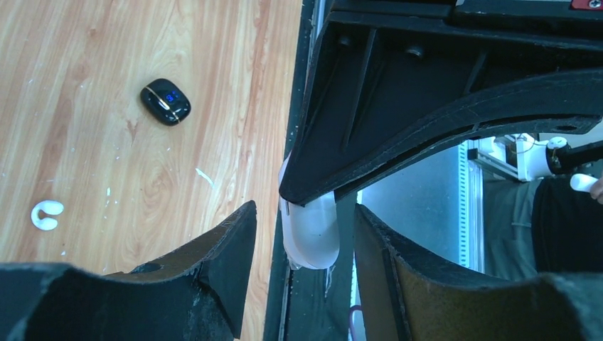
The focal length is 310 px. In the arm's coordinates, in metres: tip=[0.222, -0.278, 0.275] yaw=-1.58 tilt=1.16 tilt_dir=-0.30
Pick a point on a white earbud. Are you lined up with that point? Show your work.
White earbud: pixel (49, 206)
Going straight down, the gripper lands at: (304, 209)
Error right in the image ≈ -0.125 m
Error up in the image ≈ 0.009 m
Image right, in the arm's axes = (cos(yaw), sin(yaw)) = (cos(-1.58), sin(-1.58)) = (-0.009, -1.000)
Image up, in the arm's axes = (-sin(yaw), cos(yaw)) = (1.000, -0.009)
Move = error right × image right + error up × image up = -0.125 × (-0.009, -1.000) + 0.009 × (1.000, -0.009) = (0.010, 0.125) m
Goal = tip + move = (0.222, -0.278) + (0.010, 0.125) = (0.232, -0.153) m
Length of the move = √(0.010² + 0.125²) = 0.125 m
Lined up (within 0.02 m)? 0.125 ≥ 0.02, so no
